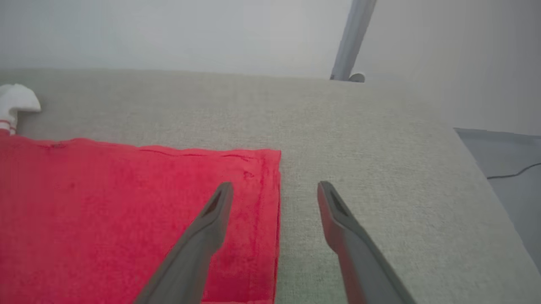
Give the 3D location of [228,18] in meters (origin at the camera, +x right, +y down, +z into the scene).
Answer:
(-0.084, -0.267, 0.418)

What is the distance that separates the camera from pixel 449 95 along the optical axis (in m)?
0.615

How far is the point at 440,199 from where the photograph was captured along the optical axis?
0.208m

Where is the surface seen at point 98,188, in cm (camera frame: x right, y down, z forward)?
(-15.3, 3.5, 18.2)

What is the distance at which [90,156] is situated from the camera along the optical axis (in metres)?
0.201

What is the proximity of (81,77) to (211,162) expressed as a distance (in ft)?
0.920

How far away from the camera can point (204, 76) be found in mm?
323

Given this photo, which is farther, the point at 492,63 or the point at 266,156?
the point at 492,63

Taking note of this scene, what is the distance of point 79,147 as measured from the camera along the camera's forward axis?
0.206 m

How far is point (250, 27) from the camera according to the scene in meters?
0.433

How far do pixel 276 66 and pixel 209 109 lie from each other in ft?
0.947

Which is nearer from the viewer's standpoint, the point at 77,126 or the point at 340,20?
the point at 77,126

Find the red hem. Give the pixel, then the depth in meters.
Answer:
[127, 202], 0.176 meters

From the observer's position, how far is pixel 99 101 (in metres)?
0.266

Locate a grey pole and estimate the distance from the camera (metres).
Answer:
[352,38], 0.471 metres

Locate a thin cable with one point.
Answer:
(511, 175)

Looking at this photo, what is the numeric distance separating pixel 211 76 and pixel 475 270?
376mm

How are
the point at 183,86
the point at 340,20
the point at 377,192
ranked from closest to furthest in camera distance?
the point at 377,192 → the point at 183,86 → the point at 340,20

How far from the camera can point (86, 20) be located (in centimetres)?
39.2

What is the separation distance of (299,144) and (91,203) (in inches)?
8.01
